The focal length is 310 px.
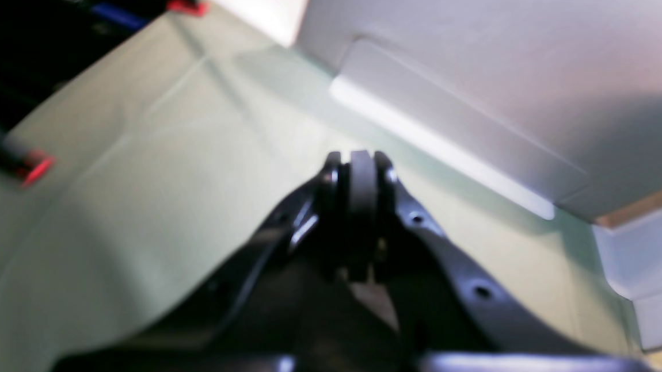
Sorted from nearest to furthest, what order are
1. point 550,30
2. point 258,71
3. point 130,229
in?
point 130,229 < point 550,30 < point 258,71

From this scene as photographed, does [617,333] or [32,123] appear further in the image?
[617,333]

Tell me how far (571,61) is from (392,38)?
0.285 meters

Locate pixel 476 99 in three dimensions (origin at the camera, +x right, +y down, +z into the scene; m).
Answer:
(0.267, -0.159, 0.556)

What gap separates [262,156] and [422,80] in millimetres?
329

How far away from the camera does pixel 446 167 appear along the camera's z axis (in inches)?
23.22

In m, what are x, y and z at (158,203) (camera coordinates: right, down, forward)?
(-0.197, 0.020, 0.369)

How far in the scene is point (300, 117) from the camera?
1.747 feet

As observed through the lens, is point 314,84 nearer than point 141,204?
No

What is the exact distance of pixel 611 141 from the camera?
0.521 meters

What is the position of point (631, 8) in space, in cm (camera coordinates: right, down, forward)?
(40.3, -24.0, 39.1)

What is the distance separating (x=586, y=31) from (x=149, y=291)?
649mm

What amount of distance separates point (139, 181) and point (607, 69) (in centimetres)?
67.0

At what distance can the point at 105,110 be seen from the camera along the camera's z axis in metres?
0.417

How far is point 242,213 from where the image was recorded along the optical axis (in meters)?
0.395

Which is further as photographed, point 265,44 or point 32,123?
point 265,44

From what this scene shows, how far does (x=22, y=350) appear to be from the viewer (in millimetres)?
266

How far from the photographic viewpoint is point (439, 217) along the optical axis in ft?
1.658

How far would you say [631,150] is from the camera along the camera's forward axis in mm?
517

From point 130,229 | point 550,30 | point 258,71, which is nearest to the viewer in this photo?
point 130,229

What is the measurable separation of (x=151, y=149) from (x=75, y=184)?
86mm

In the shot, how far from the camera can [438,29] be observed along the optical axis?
504 mm

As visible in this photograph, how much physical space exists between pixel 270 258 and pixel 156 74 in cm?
50.9
